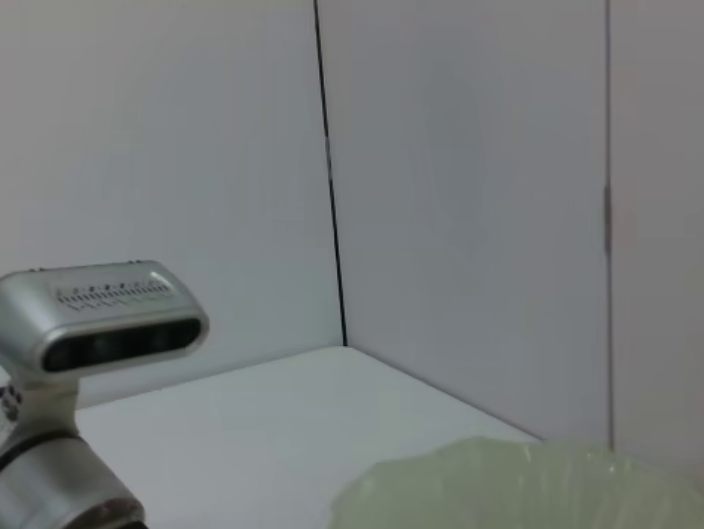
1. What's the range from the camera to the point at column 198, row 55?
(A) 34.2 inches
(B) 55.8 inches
A
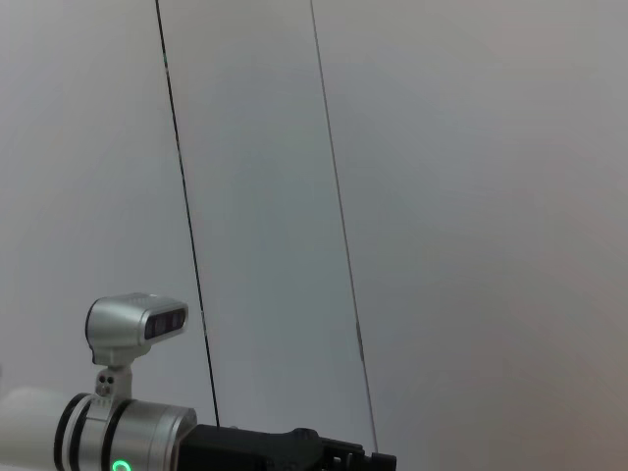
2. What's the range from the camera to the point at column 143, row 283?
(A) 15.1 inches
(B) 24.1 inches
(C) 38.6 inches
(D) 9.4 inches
C
